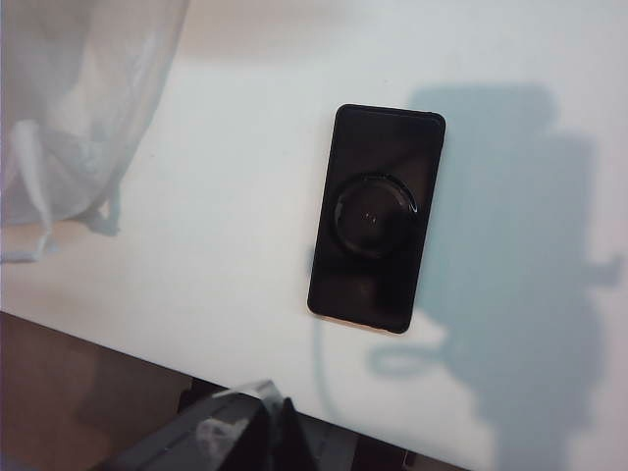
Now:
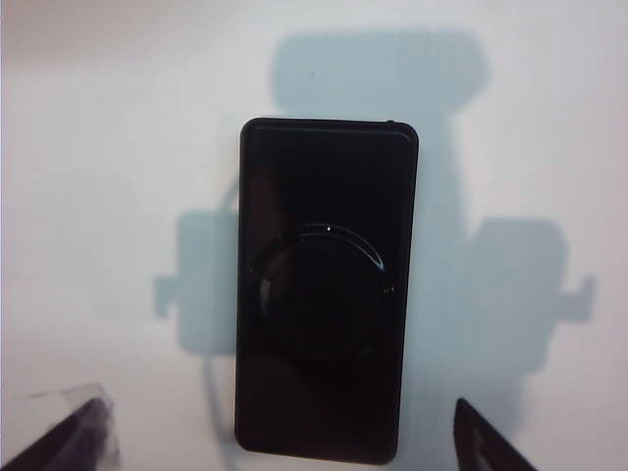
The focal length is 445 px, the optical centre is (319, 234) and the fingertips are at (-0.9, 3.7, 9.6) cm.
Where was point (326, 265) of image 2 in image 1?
[378, 196]
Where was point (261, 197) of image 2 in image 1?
[344, 151]
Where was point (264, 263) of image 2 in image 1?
[340, 192]
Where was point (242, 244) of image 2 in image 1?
[328, 180]
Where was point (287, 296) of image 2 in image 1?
[351, 214]
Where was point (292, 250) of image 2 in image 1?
[358, 185]
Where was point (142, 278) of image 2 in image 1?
[260, 199]
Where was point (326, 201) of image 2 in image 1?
[383, 157]
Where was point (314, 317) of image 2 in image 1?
[367, 228]
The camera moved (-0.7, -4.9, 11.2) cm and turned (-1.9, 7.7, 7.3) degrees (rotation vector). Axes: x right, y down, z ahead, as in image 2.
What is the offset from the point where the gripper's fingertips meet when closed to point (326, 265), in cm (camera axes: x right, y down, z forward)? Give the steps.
Same point in image 1: (378, 196)
Lens distortion: small
With the camera's turn undone = (378, 196) rotated by (1.9, -7.7, -7.3) degrees = (312, 178)
Parallax in y = 178 - 265 = -87 px
Pixels from centre = 178 - 234 = -56 px
Depth = (focal length · move down - pixels from centre · move ahead) / parallax = (445 · (-4.9) - (-56) · 11.2) / (-87) = (-2180.5 - (-627.2)) / (-87) = -1553.3 / (-87) = 17.9 cm
Right of the camera = (x - centre x) · depth / focal length = (326 - 319) · 17.9 / 445 = 0.3 cm
Down from the camera = (y - centre y) · depth / focal length = (265 - 234) · 17.9 / 445 = 1.2 cm
From the fingertips = (right, down, depth) - fingertips = (0.3, 1.2, 17.9) - (-0.9, 3.7, 9.6) = (1.2, -2.5, 8.3) cm
Between the fingers? no
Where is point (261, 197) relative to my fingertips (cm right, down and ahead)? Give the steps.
Same point in image 1: (344, 151)
Lens distortion: small
With the camera's turn undone = (344, 151) rotated by (1.9, -7.7, -7.3) degrees = (272, 137)
Parallax in y = 137 - 197 = -60 px
Pixels from centre = 137 - 234 = -97 px
Depth = (focal length · move down - pixels from centre · move ahead) / parallax = (445 · (-4.9) - (-97) · 11.2) / (-60) = (-2180.5 - (-1086.4)) / (-60) = -1094.1 / (-60) = 18.2 cm
Right of the camera = (x - centre x) · depth / focal length = (261 - 319) · 18.2 / 445 = -2.4 cm
Down from the camera = (y - centre y) · depth / focal length = (197 - 234) · 18.2 / 445 = -1.5 cm
From the fingertips = (right, down, depth) - fingertips = (-2.4, -1.5, 18.2) - (-0.9, 3.7, 9.6) = (-1.5, -5.2, 8.6) cm
Between the fingers? no
